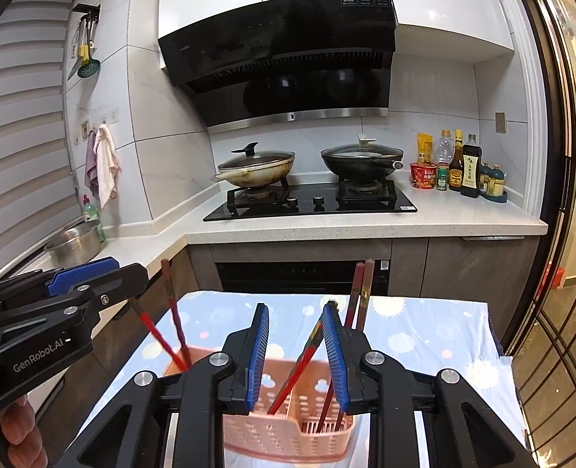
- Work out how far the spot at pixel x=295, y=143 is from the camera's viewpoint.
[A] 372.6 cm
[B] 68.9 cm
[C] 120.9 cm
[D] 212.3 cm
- [C]
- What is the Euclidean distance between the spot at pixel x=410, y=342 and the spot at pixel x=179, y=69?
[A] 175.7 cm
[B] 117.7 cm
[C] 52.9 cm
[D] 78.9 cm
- [B]
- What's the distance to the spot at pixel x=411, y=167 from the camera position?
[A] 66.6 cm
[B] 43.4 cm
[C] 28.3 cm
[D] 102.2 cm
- [D]
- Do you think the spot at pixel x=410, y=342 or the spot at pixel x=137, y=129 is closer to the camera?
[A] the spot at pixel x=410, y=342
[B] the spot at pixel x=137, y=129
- [A]
